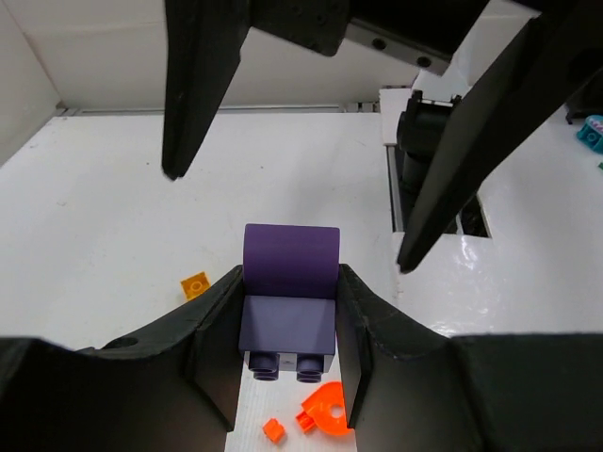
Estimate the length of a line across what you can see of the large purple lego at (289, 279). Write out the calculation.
Actual span ≈ 5.1 cm
Opposite edges: (286, 370), (292, 226)
Apparent span = √((292 - 286)² + (370 - 226)²) = 144 px
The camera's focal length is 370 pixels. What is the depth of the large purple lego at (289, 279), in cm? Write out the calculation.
Distance from the camera = focal length · actual span / apparent span = 370 · 5.1 / 144 = 13.1 cm
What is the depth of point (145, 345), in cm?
7.0
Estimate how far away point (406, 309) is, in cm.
42.2
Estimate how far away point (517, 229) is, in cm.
49.5
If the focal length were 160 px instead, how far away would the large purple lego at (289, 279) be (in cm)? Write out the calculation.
Distance from the camera = focal length · actual span / apparent span = 160 · 5.1 / 144 = 5.7 cm
